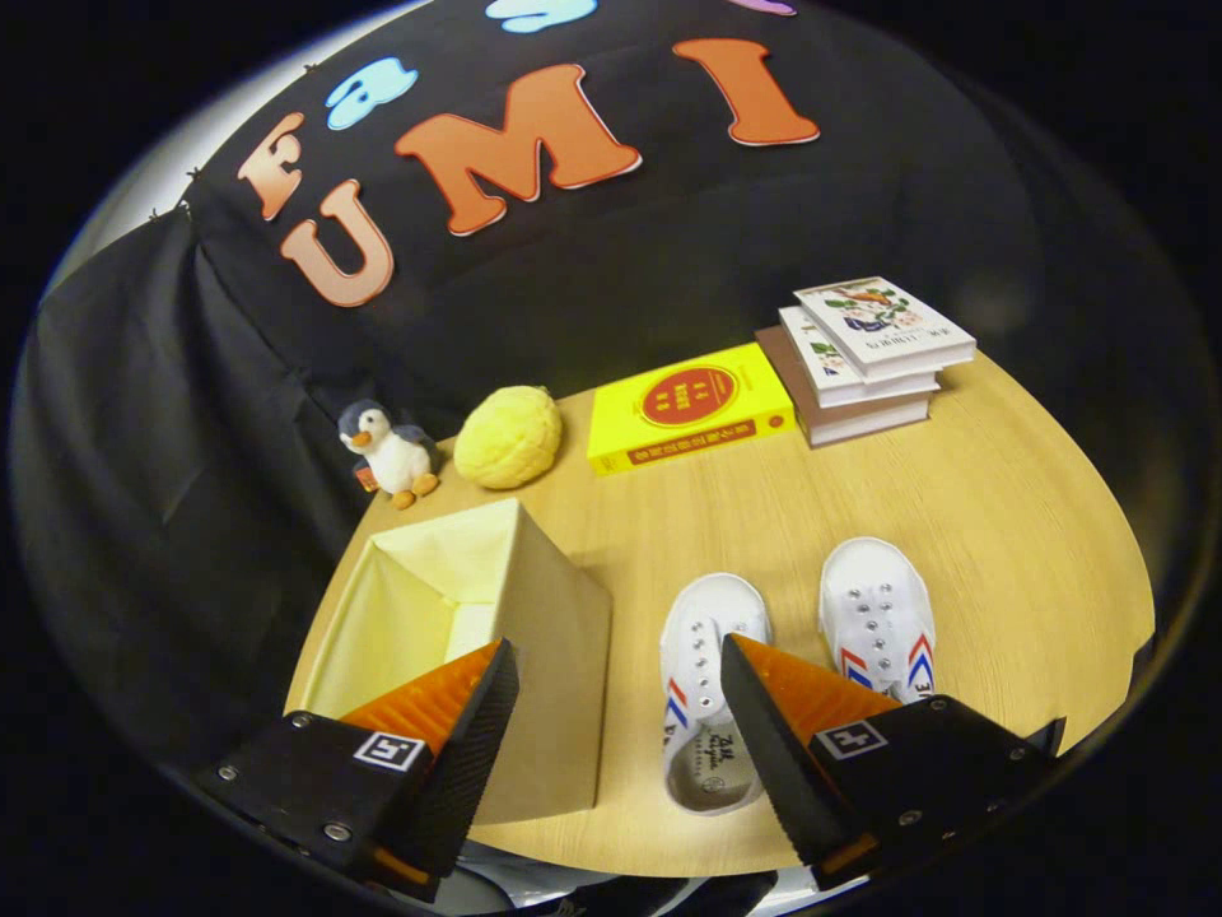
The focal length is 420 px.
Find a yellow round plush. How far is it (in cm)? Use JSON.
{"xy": [509, 437], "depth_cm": 55.5}
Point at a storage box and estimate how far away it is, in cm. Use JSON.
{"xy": [463, 577], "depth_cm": 39.5}
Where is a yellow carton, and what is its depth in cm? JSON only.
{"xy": [707, 403], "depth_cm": 52.3}
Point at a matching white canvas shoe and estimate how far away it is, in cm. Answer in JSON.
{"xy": [877, 622], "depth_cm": 22.2}
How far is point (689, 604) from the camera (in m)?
0.31
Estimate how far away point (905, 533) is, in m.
0.31
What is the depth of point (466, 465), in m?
0.58
